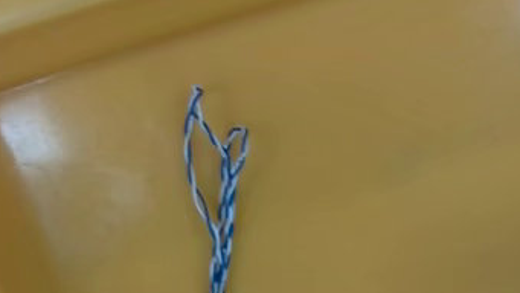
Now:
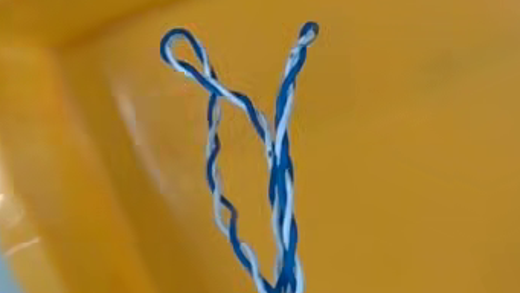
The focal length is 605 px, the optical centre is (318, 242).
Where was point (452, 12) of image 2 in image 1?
[426, 104]
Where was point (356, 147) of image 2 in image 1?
[307, 246]
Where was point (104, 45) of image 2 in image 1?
[13, 108]
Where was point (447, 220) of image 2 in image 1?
out of view
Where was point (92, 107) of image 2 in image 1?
out of view
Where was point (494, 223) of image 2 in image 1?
out of view
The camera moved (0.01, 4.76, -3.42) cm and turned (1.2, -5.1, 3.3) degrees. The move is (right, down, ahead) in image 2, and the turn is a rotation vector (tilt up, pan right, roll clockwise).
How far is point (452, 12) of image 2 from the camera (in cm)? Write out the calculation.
Match in image 1: (426, 104)
Lens distortion: small
With the camera's turn undone = (426, 104) rotated by (-1.2, 5.1, -3.3) degrees = (474, 107)
Parallax in y = 107 - 12 = 95 px
Pixels from centre = 107 - 242 = -135 px
Depth = (focal length * move down - pixels from centre * move ahead) / parallax = (605 * 4.76 - (-135) * (-3.42)) / 95 = (2879.8 - 461.7) / 95 = 2418.1 / 95 = 25.5 cm
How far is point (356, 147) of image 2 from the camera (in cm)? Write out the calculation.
Match in image 1: (307, 246)
Lens distortion: small
With the camera's turn undone = (307, 246) rotated by (-1.2, 5.1, -3.3) degrees = (362, 258)
Parallax in y = 258 - 147 = 111 px
Pixels from centre = 258 - 242 = 16 px
Depth = (focal length * move down - pixels from centre * move ahead) / parallax = (605 * 4.76 - 16 * (-3.42)) / 111 = (2879.8 - (-54.72)) / 111 = 2934.52 / 111 = 26.4 cm
